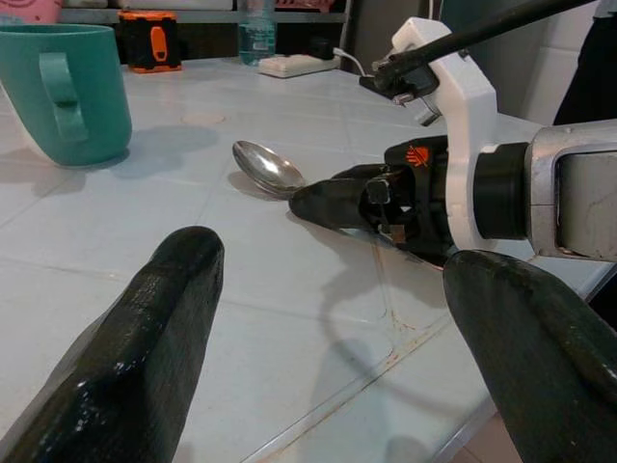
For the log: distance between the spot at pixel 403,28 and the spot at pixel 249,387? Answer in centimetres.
approx. 16.4 centimetres
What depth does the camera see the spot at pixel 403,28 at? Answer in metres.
approx. 0.171 metres
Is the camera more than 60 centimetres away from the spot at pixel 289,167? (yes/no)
no
